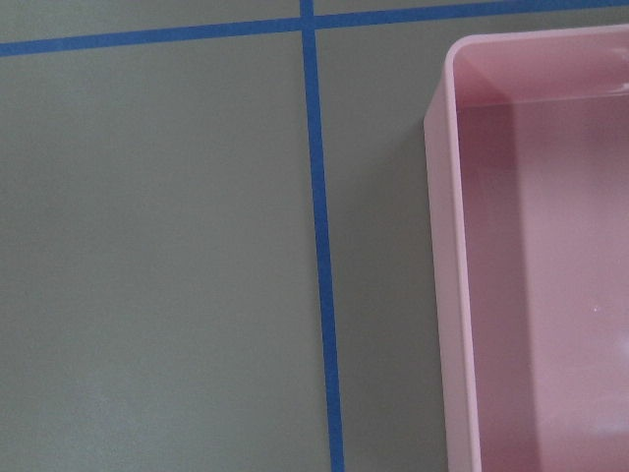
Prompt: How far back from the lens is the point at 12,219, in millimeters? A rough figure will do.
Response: 347

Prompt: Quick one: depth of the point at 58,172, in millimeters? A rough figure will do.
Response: 346

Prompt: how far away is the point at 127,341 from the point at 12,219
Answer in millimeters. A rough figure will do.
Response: 128

